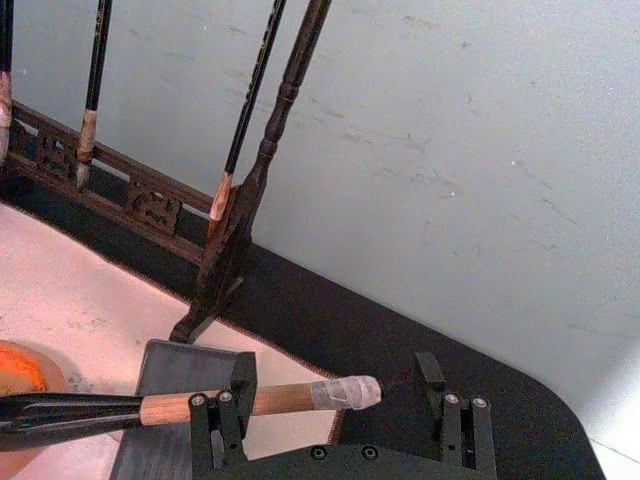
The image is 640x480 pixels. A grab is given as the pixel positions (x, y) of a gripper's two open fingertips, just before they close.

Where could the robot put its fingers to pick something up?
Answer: [[232, 382], [392, 448]]

